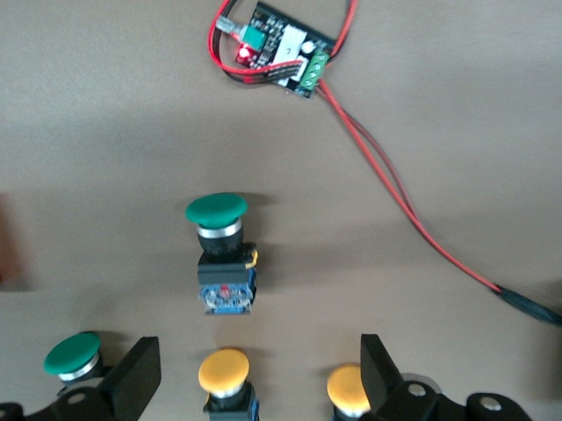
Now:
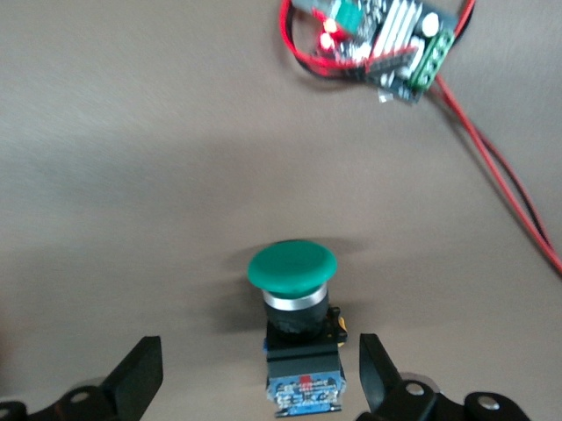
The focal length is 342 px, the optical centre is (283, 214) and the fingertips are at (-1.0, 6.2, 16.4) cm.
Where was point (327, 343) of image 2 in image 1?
[238, 263]
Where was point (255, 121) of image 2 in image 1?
[196, 107]
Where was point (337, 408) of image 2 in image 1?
[248, 312]
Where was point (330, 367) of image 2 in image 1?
[241, 280]
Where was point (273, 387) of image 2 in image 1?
[202, 292]
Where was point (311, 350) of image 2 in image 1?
[228, 268]
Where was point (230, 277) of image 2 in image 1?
[179, 217]
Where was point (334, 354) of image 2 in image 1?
[243, 272]
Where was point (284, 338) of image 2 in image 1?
[210, 258]
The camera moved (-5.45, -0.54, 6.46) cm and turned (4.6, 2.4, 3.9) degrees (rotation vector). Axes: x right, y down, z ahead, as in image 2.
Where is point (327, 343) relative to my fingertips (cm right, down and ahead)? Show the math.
Match in image 1: (238, 263)
Lens distortion: small
Without the rotation = (238, 263) rotated by (-4.6, -2.4, -3.9) degrees = (227, 295)
Shift in x = 227 − 327 = -100 px
Pixels from centre = 227 − 283 = -56 px
Depth = (focal length × move right − pixels from centre × move ahead) / shift = (342 × (-5.45) − (-56) × 6.46) / (-100) = (-1863.9 − (-361.76)) / (-100) = -1502.14 / (-100) = 15.0 cm
Right of the camera = (x − centre x) × depth / focal length = (327 − 283) × 15.0 / 342 = 1.9 cm
Down from the camera = (y − centre y) × depth / focal length = (343 − 214) × 15.0 / 342 = 5.7 cm
From the fingertips = (right, down, depth) − fingertips = (1.9, 5.7, 15.0) − (-1.0, 6.2, 16.4) = (2.9, -0.5, -1.4) cm
Between the fingers? maybe
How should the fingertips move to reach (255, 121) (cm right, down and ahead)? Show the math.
Match in image 1: (196, 107)
Lens distortion: small
Without the rotation = (196, 107) rotated by (-4.6, -2.4, -3.9) degrees = (176, 142)
Shift in x = 176 − 255 = -79 px
Pixels from centre = 176 − 283 = -107 px
Depth = (focal length × move right − pixels from centre × move ahead) / shift = (342 × (-5.45) − (-107) × 6.46) / (-79) = (-1863.9 − (-691.22)) / (-79) = -1172.68 / (-79) = 14.8 cm
Right of the camera = (x − centre x) × depth / focal length = (255 − 283) × 14.8 / 342 = -1.2 cm
Down from the camera = (y − centre y) × depth / focal length = (121 − 214) × 14.8 / 342 = -4.0 cm
From the fingertips = (right, down, depth) − fingertips = (-1.2, -4.0, 14.8) − (-1.0, 6.2, 16.4) = (-0.2, -10.2, -1.6) cm
Between the fingers? no
